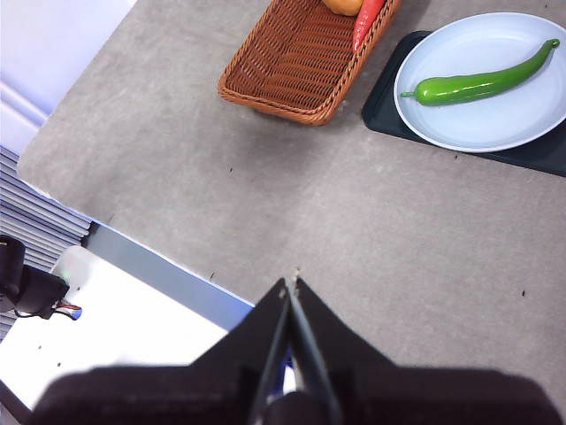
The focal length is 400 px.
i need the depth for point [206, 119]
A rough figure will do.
0.63m

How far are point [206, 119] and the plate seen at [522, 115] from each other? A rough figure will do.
0.43m

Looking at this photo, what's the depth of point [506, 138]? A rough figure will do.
0.44m

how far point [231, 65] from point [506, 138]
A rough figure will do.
0.38m

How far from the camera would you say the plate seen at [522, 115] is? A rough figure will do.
0.44m

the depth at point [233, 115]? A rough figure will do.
0.61m

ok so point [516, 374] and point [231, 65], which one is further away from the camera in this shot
Point [231, 65]

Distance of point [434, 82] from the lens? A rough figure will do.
0.46m

